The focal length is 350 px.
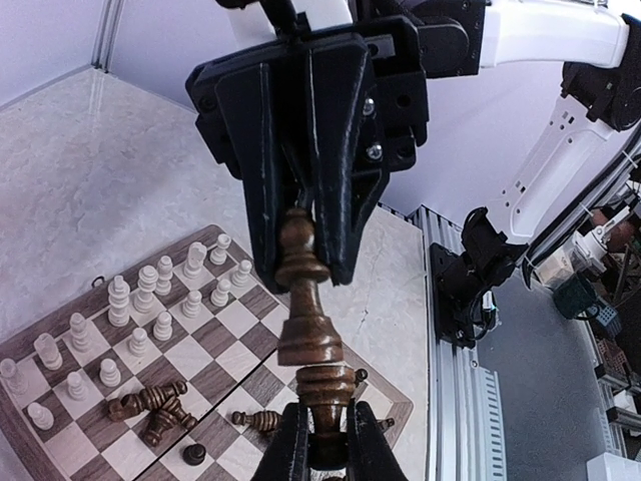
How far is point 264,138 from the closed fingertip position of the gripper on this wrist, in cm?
8.4

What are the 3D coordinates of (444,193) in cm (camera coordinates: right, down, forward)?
(24.5, -9.5, 67.9)

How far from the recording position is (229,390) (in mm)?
260

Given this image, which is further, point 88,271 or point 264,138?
point 88,271

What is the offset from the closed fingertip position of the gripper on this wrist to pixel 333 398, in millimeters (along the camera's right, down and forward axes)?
(1, -12, -13)

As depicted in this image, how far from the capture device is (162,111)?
521mm

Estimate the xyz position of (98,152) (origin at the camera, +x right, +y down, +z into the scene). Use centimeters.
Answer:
(-29.6, -11.7, 39.6)

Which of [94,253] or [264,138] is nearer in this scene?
[264,138]

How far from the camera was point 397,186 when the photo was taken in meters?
0.69

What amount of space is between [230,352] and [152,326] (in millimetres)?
70

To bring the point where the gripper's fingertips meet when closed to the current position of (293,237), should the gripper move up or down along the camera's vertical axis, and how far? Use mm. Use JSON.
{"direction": "up", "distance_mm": 52}

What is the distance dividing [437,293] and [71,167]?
20.96 inches

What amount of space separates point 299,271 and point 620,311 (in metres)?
1.86

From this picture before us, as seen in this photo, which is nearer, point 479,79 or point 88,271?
point 88,271

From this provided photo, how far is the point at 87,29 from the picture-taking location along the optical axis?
0.49 meters

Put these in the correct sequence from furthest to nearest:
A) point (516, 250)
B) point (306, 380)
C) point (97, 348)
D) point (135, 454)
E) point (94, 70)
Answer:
1. point (94, 70)
2. point (516, 250)
3. point (97, 348)
4. point (135, 454)
5. point (306, 380)

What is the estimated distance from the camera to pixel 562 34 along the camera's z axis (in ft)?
0.63

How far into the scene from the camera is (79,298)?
247 millimetres

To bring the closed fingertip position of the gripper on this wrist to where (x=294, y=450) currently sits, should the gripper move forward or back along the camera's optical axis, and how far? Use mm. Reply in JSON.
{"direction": "back", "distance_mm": 27}

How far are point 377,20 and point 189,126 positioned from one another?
476 mm

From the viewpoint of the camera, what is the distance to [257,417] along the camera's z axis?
0.794 feet

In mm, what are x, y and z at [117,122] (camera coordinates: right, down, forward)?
(-308, -178, 453)

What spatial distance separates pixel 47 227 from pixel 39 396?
0.19 meters

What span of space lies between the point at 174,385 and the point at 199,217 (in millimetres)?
224

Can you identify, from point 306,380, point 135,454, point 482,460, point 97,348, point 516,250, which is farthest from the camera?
point 516,250

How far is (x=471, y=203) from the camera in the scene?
680 millimetres

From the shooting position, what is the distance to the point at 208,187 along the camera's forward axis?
0.45 meters
